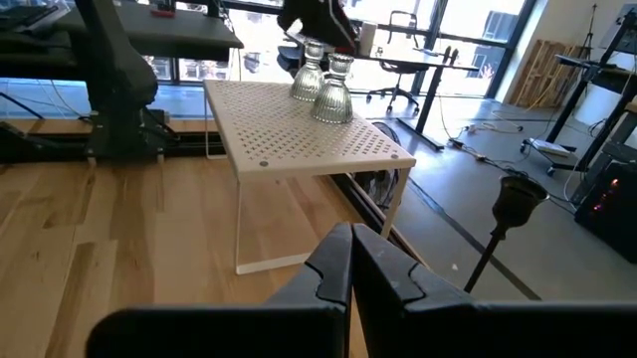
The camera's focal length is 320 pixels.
**What's the camera depth reading for pixel [368, 251]?**
81 millimetres

**Can you tell how far pixel [357, 327] is from the camera?**
369 millimetres

**Not the pixel distance, the real one: how far is pixel [357, 327] from pixel [575, 61]?**
3490 millimetres

**distance from pixel [137, 182] to pixel [333, 217]?**
330 millimetres

**Camera distance of pixel [575, 61]?**
2817 millimetres

